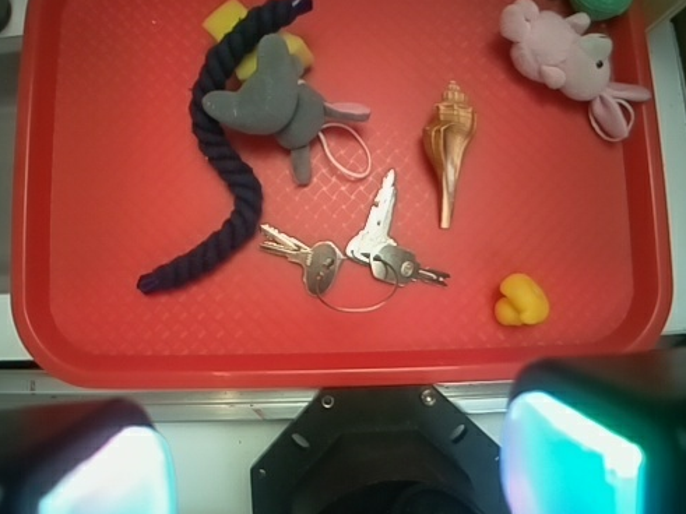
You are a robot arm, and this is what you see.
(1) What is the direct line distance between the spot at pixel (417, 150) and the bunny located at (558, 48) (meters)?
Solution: 0.101 m.
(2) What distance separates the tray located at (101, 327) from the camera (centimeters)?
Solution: 28.2 cm.
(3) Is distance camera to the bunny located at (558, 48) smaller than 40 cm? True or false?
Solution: True.
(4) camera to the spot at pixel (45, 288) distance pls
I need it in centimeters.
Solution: 28.0 cm.
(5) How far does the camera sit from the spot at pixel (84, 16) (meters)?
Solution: 0.296 m.
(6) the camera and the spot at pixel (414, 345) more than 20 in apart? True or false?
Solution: False.
